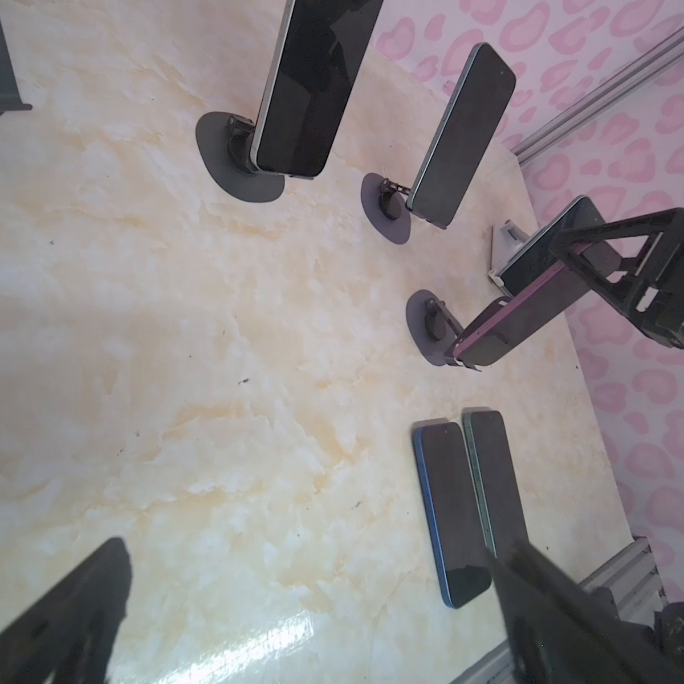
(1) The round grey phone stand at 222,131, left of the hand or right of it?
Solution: left
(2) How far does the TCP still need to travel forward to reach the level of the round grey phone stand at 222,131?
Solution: about 31.2 centimeters
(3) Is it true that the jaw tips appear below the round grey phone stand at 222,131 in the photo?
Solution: yes
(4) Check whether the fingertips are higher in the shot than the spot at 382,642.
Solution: yes
